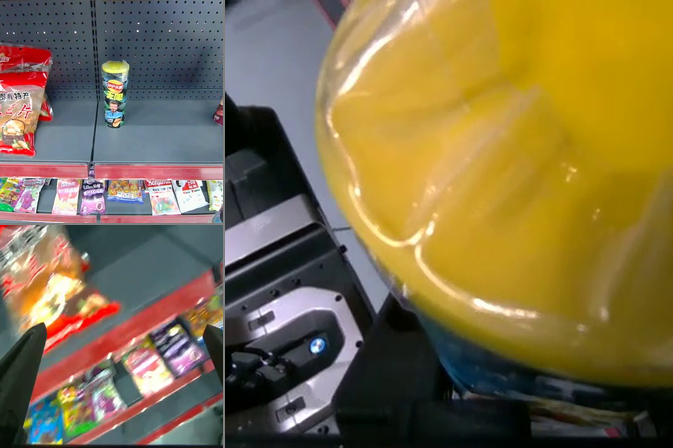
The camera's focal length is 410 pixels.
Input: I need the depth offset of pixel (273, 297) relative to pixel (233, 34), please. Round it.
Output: -73 inches
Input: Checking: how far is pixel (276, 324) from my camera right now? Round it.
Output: 19 inches
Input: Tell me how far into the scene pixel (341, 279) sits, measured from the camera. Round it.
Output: 20 inches
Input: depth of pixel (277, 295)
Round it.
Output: 20 inches
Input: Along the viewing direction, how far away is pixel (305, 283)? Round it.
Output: 20 inches
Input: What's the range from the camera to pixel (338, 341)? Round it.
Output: 18 inches
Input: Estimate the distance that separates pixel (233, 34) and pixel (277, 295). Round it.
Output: 93 inches
